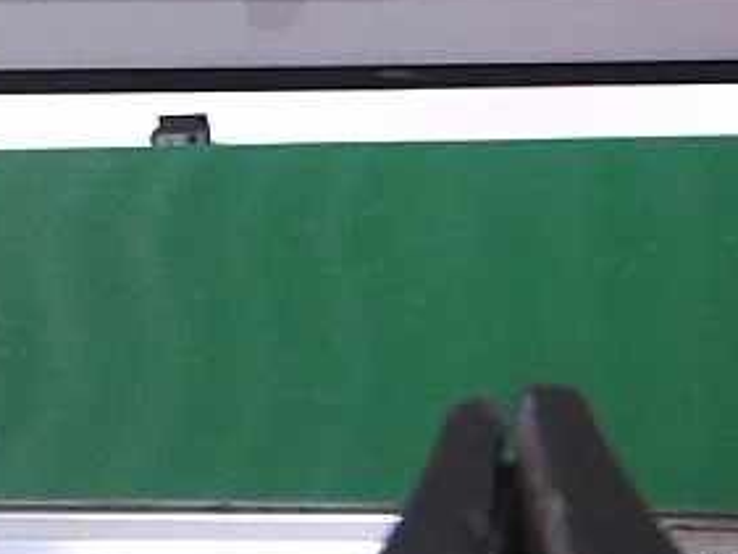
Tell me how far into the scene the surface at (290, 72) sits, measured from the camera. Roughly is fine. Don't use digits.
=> fifty-nine centimetres
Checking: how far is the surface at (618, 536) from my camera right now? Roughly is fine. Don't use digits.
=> nine centimetres
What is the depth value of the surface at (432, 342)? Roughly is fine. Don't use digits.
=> thirty centimetres
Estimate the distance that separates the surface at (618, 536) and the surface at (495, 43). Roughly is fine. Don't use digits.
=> forty-nine centimetres
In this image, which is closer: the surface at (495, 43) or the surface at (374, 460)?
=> the surface at (374, 460)
